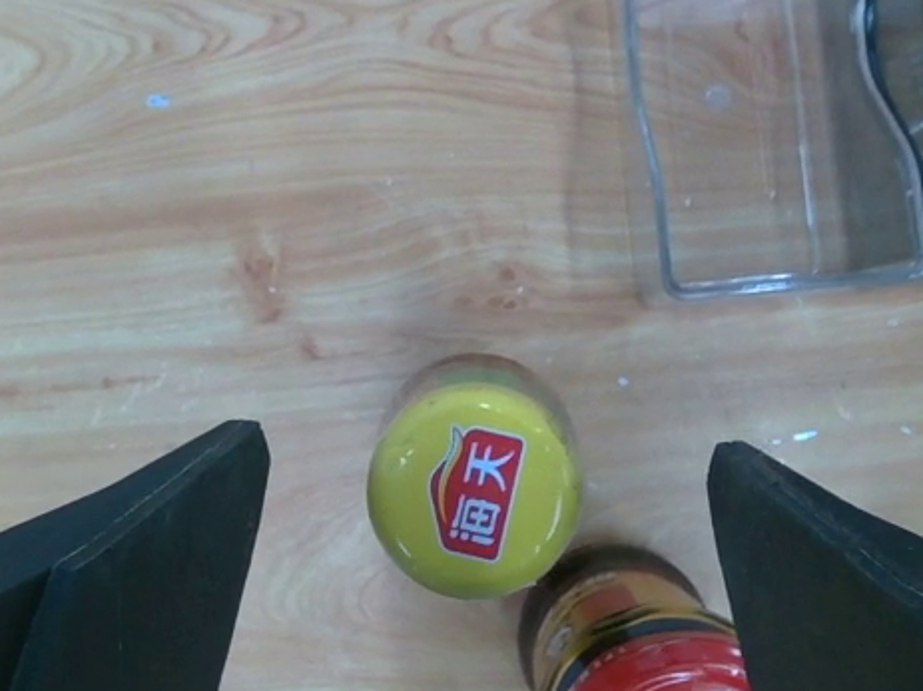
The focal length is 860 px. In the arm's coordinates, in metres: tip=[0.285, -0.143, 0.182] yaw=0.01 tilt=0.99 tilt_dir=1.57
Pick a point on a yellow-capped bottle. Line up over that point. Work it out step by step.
Yellow-capped bottle: pixel (475, 462)
Going straight down, the gripper lands at: (483, 454)
Gap right in the picture ≈ -0.001 m
Gap up in the picture ≈ -0.001 m
Picture right, in the arm's axes = (cos(yaw), sin(yaw)) = (cos(0.01), sin(0.01)) = (1.000, 0.010)
Picture up, in the arm's axes = (-sin(yaw), cos(yaw)) = (-0.010, 1.000)
Move = gap right × picture right + gap up × picture up = -0.001 × (1.000, 0.010) + (-0.001) × (-0.010, 1.000) = (-0.001, -0.001) m
Goal = tip + move = (0.285, -0.143) + (-0.001, -0.001) = (0.284, -0.144) m
Length of the move = √((-0.001)² + (-0.001)²) = 0.001 m
Already lined up (within 0.02 m)? 0.001 < 0.02, so yes
